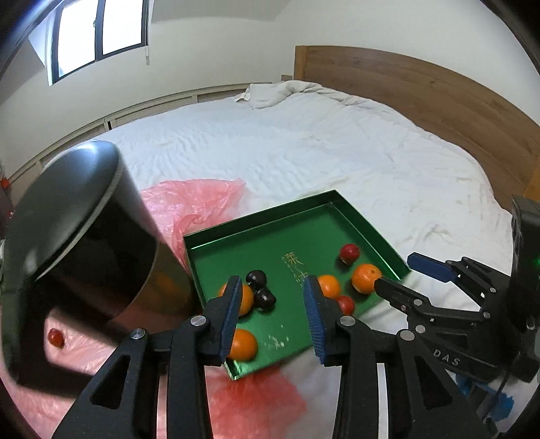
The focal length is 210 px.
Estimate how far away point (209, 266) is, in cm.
30.0
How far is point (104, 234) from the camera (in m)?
0.085
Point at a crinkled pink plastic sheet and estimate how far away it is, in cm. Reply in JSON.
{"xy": [261, 404], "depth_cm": 15.8}
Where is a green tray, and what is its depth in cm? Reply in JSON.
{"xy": [295, 239], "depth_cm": 34.4}
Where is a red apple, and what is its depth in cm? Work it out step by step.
Pixel: (349, 252)
Endpoints: (341, 261), (357, 245)
Size in pixels = √((357 − 341)² + (261 − 245)²) = 23 px
Real size ≈ 3.4 cm
Depth = focal length × real size / size in pixels = 210 × 3.4 / 23 = 31.0 cm
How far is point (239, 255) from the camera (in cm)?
31.7
